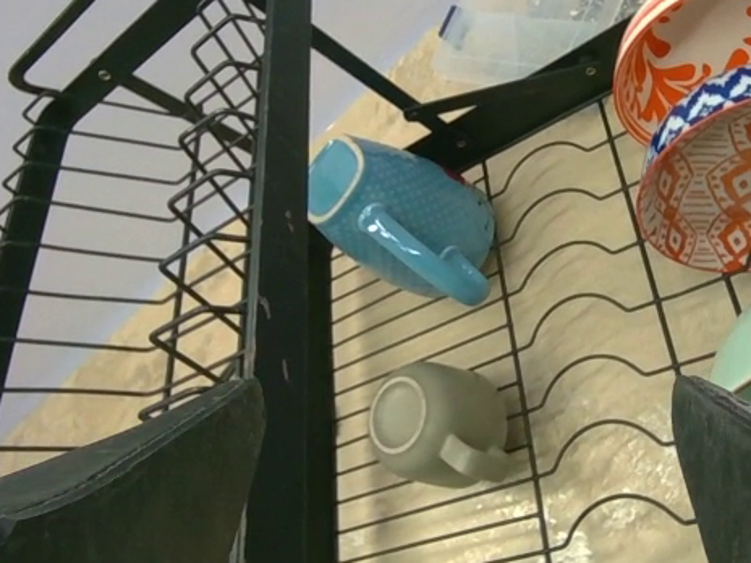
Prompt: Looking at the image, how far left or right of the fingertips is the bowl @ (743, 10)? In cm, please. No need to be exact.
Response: 15cm to the right

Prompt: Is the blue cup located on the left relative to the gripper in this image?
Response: yes

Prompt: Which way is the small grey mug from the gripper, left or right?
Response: left

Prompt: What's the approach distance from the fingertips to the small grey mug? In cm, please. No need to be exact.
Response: 11cm

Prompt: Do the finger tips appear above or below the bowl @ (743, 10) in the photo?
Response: below

